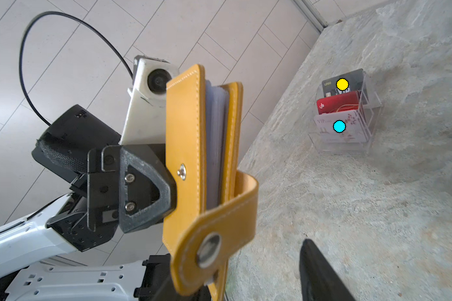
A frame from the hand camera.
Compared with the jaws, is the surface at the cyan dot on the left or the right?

Right

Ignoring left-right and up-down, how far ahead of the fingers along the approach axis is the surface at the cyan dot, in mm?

Approximately 283mm

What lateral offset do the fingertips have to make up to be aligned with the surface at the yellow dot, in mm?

Right: 177mm

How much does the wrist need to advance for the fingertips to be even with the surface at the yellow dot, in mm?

Approximately 326mm

